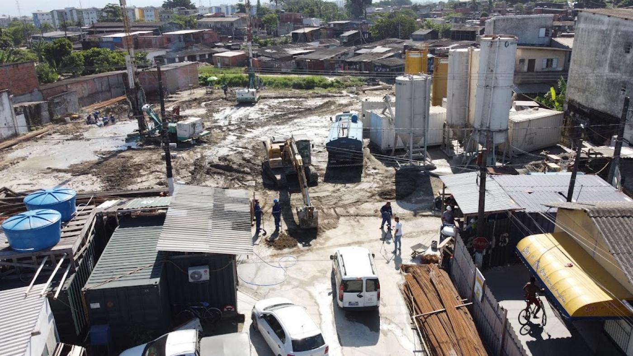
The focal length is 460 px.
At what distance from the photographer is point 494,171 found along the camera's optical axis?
74.6 ft

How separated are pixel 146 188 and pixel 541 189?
17772 mm

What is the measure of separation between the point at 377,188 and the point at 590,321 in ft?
43.6

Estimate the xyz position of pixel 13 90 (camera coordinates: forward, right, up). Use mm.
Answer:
(42094, -27593, 7954)

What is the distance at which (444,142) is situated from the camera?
3050 cm

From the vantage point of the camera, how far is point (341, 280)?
541 inches

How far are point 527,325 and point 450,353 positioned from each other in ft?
10.8

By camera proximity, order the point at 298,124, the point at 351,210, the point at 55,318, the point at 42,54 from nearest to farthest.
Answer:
the point at 55,318, the point at 351,210, the point at 298,124, the point at 42,54

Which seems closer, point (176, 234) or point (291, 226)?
point (176, 234)

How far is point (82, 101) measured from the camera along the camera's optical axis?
158 ft

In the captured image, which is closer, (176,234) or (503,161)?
(176,234)

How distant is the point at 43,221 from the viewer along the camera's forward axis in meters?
12.0

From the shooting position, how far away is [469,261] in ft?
44.5

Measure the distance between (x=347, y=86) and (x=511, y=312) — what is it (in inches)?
1755

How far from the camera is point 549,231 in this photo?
1537 centimetres

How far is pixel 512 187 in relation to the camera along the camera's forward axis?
1730 cm

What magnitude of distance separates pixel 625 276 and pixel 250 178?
19.9 m

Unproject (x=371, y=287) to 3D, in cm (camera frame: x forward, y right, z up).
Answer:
(1362, 163, -323)

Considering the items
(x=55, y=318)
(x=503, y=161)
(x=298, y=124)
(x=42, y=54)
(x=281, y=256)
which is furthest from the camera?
(x=42, y=54)

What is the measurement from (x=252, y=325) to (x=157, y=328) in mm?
2668

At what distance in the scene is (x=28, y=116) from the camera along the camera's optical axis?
38750mm

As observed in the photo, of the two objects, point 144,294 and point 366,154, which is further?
point 366,154

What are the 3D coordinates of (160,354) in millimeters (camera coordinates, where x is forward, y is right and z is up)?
(10922, -3684, -4181)
